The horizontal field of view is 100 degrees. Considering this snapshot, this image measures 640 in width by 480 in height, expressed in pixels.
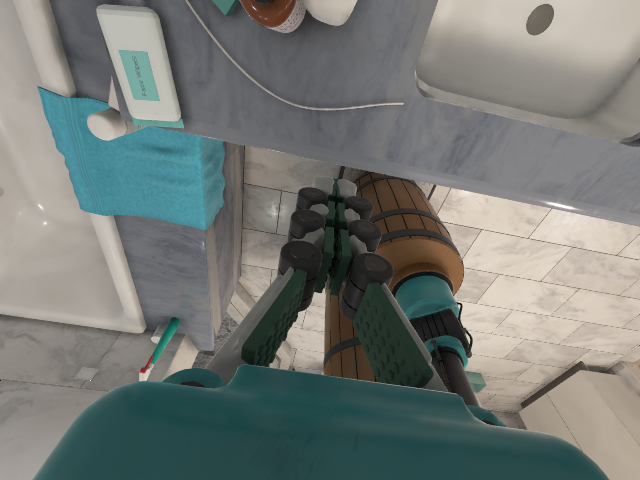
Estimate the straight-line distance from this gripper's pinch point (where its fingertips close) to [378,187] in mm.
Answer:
971

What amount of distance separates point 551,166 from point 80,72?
1.143m

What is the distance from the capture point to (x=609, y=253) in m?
1.689

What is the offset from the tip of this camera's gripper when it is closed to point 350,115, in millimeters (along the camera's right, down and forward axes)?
(50, -211, 341)

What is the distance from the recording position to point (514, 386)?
8.756 ft

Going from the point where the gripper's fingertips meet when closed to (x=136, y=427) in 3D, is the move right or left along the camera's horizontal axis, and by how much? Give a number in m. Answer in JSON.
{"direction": "left", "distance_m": 0.030}

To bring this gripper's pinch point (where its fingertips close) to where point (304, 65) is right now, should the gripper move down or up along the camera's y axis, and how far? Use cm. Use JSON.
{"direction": "up", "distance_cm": 27.5}

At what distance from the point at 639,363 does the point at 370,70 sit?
3.622 m

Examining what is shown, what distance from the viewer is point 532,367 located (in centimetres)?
246.2

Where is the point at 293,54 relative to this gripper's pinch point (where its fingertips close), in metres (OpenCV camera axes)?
(-0.050, -0.288, 0.291)

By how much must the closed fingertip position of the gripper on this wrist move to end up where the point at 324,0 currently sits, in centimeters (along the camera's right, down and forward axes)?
(-0.2, -23.0, 12.8)

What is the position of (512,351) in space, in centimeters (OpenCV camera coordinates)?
(167.8, 97.2, 232.9)

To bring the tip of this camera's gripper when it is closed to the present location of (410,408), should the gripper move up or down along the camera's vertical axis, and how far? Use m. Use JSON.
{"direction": "down", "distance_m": 0.047}

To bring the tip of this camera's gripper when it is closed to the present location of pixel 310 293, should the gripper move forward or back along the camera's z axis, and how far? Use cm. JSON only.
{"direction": "back", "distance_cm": 5.1}

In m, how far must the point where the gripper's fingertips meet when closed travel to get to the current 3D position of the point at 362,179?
1.119

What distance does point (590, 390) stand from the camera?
219.4cm

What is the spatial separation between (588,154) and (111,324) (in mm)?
1797

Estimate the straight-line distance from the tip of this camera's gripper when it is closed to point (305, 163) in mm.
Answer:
1332

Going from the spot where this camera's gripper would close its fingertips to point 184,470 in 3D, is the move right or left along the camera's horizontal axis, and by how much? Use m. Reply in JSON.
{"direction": "left", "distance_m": 0.023}

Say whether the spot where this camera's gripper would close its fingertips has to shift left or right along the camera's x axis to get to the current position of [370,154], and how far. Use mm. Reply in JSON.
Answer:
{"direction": "right", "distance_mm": 94}
